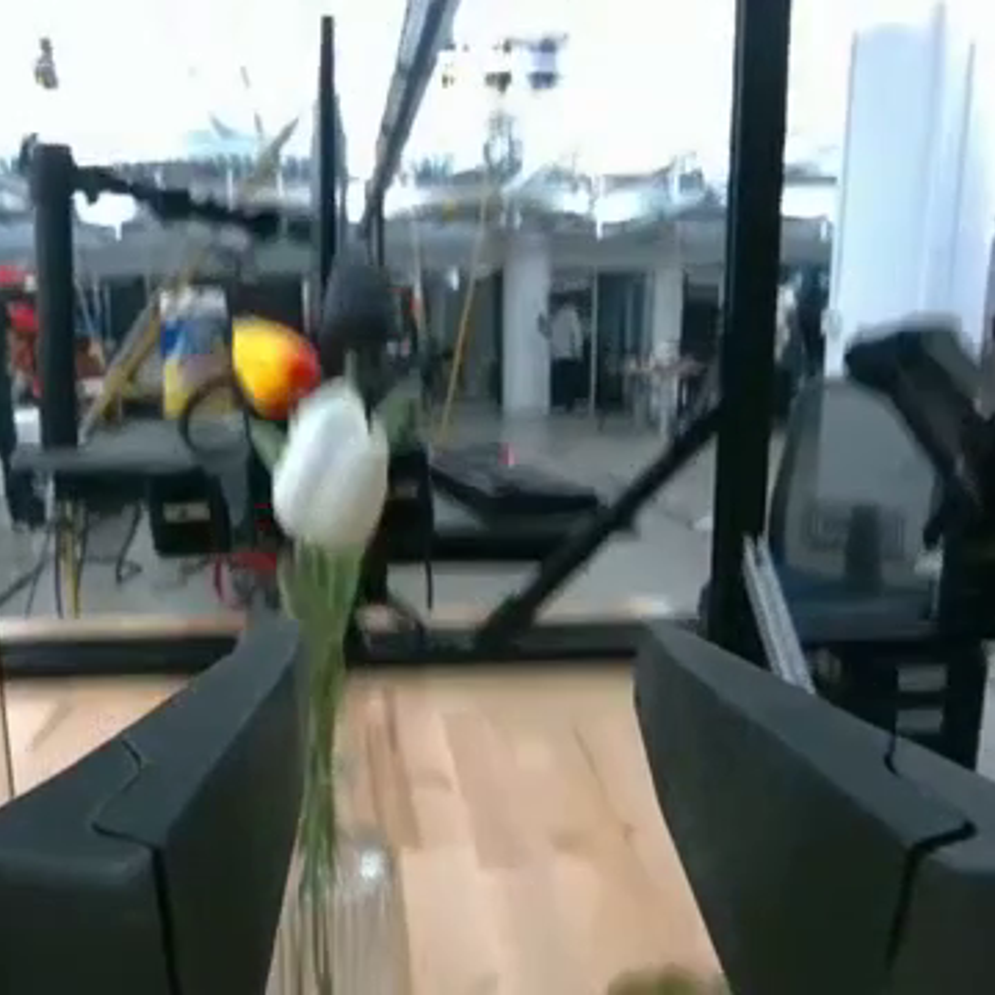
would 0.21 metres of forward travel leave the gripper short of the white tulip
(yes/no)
no
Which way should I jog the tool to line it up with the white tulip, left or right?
left
